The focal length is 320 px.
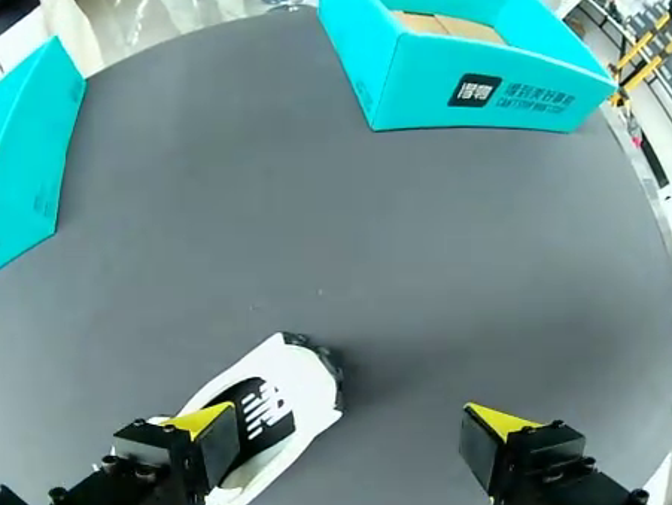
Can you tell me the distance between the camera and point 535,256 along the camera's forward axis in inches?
12.49

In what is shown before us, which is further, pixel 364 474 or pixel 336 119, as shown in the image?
pixel 336 119

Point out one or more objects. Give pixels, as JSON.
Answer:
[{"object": "shoe", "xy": [267, 414]}]

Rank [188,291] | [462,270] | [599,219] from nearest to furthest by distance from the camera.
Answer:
1. [188,291]
2. [462,270]
3. [599,219]

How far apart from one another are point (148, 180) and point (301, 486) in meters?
0.359

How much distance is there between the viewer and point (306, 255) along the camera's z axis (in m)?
0.294

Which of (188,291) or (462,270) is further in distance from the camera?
(462,270)

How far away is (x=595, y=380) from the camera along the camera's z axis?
277 mm

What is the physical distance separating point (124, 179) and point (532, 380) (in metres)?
0.523

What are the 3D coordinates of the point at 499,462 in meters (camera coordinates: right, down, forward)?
(0.049, 0.061, 0.068)

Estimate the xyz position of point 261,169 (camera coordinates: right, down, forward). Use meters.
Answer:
(-0.079, -0.090, 0.319)

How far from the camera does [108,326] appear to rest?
256 millimetres

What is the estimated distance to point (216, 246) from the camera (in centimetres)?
29.0

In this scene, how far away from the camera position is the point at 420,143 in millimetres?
347

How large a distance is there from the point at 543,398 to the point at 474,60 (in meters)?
0.369

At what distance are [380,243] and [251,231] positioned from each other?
0.415ft

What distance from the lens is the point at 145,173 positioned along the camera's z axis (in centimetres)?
31.0

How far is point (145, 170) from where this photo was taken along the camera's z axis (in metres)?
0.312
